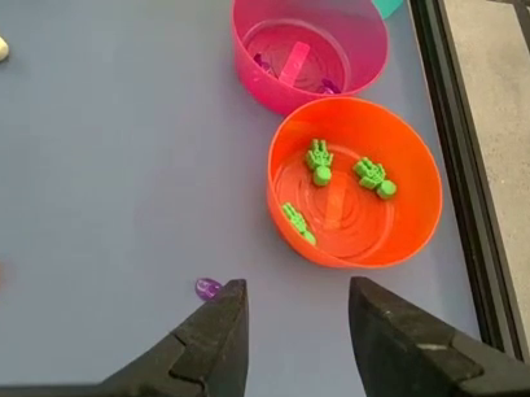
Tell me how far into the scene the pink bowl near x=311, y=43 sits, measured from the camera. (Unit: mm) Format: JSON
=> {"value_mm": 347}
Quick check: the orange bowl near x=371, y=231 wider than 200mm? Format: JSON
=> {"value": false}
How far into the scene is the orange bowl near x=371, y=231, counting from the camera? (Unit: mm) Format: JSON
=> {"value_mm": 304}
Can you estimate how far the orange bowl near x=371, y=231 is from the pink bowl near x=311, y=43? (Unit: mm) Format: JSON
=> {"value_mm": 166}
